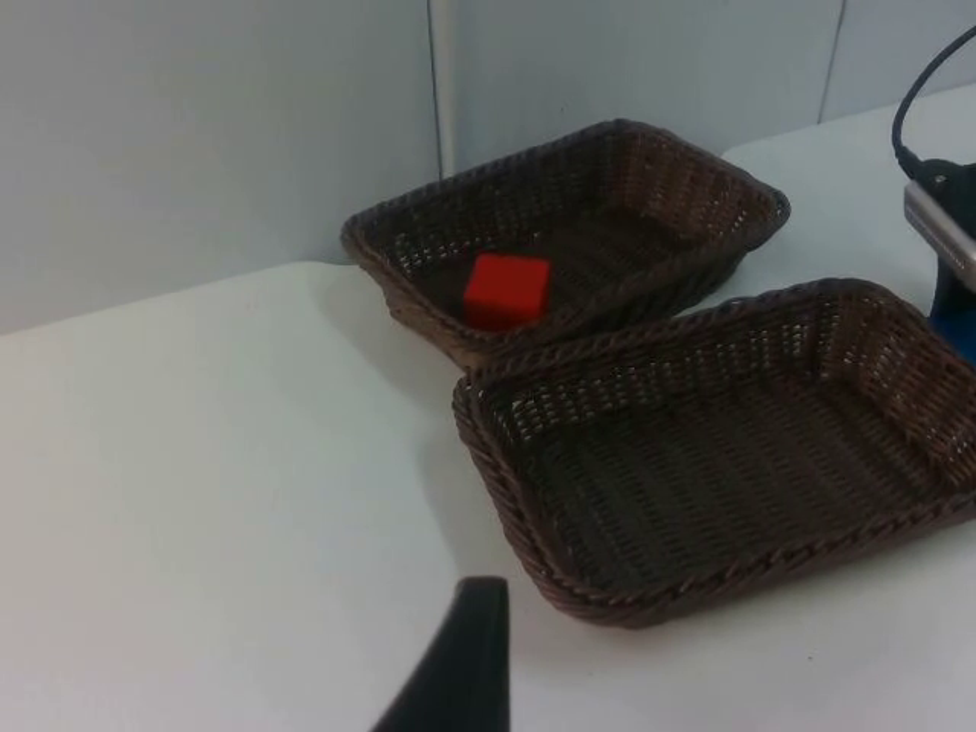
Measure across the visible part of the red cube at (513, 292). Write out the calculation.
Real span ≈ 5.2 cm
Edge pixels: (465, 292), (546, 292)
Span in the image = 546 - 465 = 81 px
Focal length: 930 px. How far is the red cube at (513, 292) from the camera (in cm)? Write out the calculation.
Distance from the camera = focal length × real span / span in the image = 930 × 5.2 / 81 = 59.7 cm
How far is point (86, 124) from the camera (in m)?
0.627
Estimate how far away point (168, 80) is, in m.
0.633
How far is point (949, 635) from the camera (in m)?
0.482
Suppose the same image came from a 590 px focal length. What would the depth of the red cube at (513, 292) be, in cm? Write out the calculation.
Distance from the camera = focal length × real span / span in the image = 590 × 5.2 / 81 = 37.9 cm
